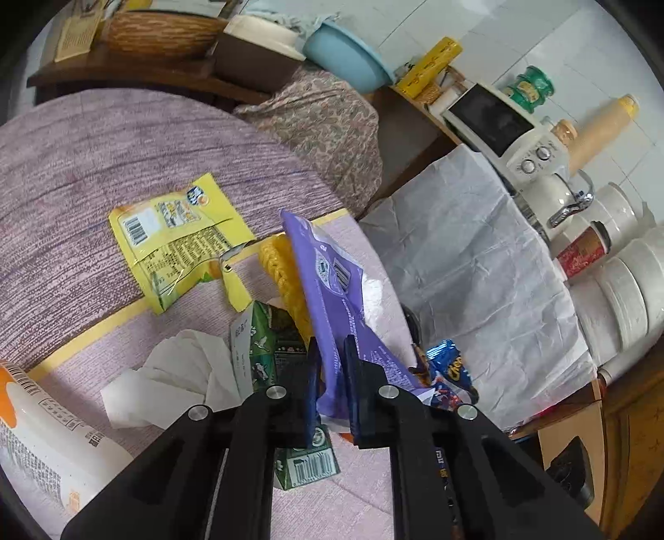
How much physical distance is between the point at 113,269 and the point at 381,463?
29.0 centimetres

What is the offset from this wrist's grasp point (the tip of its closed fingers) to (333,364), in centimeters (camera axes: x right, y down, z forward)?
(0.0, 0.2, -2.7)

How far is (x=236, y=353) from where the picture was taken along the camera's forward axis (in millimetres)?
165

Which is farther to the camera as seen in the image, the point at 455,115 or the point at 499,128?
the point at 455,115

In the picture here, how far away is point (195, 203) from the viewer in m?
0.22

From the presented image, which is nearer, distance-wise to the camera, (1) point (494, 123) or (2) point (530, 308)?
(2) point (530, 308)

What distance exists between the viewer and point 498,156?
608 mm

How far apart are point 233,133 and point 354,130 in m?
0.48

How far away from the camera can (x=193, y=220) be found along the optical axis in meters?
0.20

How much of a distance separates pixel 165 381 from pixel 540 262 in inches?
26.99

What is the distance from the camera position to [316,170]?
2.504ft

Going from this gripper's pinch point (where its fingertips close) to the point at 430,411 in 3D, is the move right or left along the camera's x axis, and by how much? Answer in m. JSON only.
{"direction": "right", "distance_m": 0.032}

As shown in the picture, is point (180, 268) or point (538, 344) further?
point (538, 344)

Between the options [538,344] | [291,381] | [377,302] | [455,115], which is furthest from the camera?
[455,115]

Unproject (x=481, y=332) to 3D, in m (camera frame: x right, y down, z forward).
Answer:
(0.351, 0.127, 0.522)

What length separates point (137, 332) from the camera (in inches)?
5.50

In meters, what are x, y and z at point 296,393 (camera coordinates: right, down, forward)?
(-0.013, 0.039, 0.080)

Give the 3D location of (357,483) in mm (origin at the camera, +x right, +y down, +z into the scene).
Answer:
(22, 179, 169)

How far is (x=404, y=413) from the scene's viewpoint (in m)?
0.07

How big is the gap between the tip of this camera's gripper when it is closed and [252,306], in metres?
0.06

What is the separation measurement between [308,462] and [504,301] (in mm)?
565

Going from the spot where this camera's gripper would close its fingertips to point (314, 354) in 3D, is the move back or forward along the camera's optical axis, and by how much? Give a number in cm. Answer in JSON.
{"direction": "back", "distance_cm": 2.8}

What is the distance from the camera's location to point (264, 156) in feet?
1.11

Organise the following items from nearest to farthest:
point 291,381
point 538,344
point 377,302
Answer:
point 291,381 < point 377,302 < point 538,344

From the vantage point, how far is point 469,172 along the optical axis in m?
0.60

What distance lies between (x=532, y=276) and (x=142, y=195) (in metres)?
0.71

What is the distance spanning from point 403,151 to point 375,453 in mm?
1140
